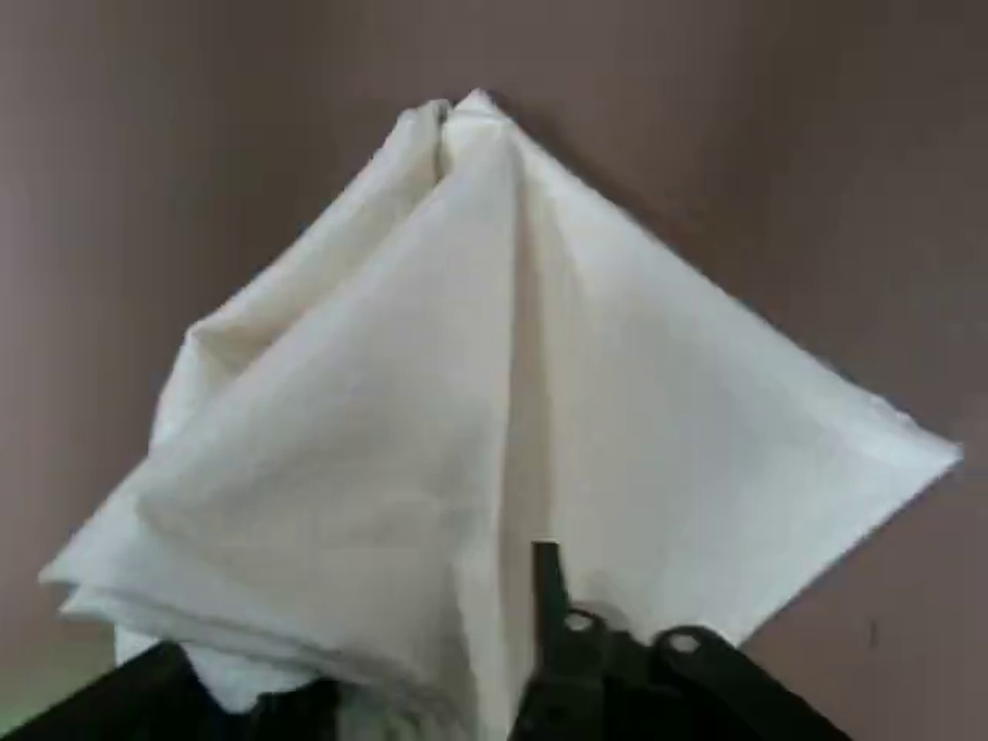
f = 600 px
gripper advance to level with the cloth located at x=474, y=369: 0.022 m
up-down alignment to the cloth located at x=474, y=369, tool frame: up 0.051 m
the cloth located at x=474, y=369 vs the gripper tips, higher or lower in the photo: higher
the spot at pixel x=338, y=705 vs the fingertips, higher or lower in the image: lower
